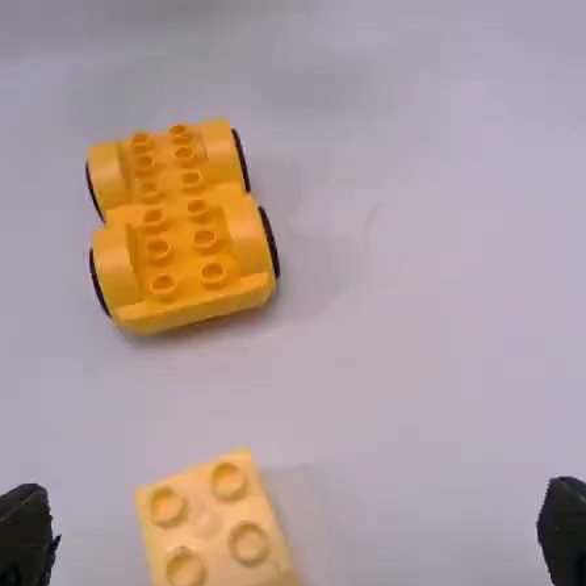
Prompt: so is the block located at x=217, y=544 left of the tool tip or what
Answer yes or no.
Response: yes

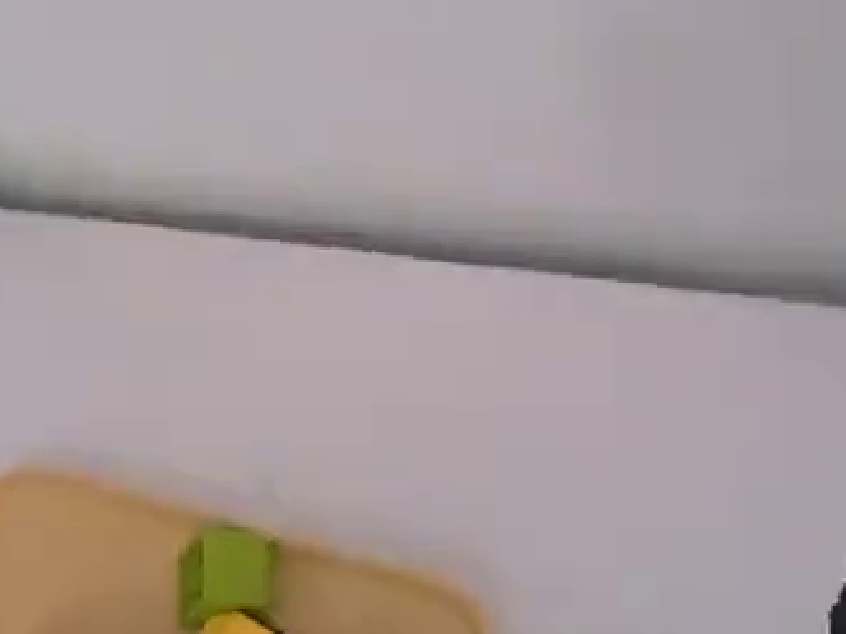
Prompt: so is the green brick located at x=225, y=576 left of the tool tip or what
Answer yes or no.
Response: yes

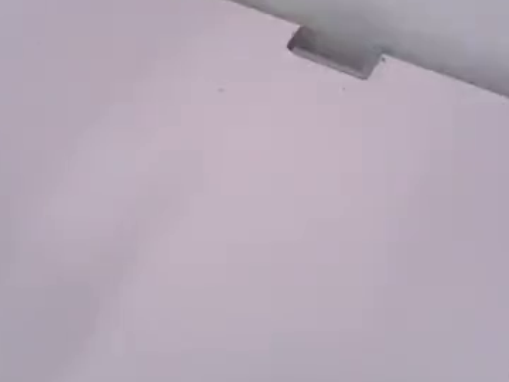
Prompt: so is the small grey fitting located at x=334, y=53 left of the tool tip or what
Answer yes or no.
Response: no

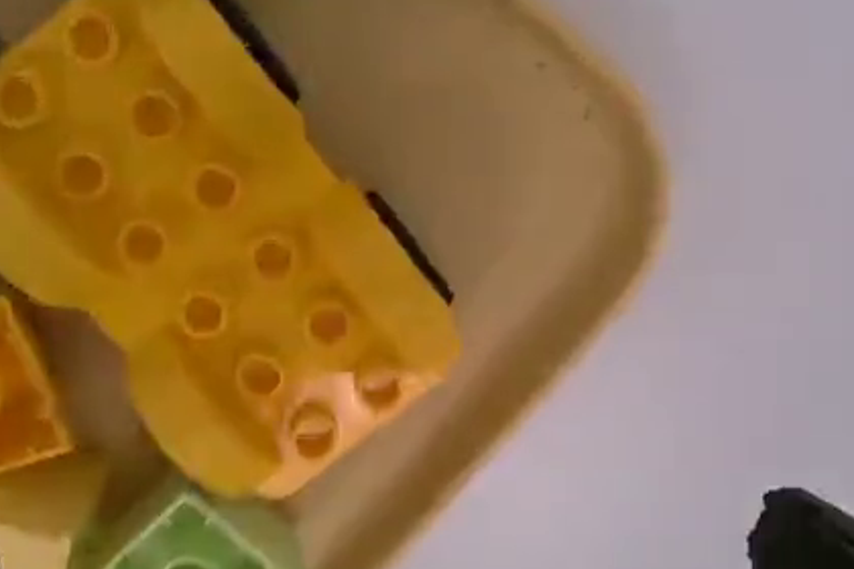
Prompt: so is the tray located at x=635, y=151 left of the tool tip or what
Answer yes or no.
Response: no

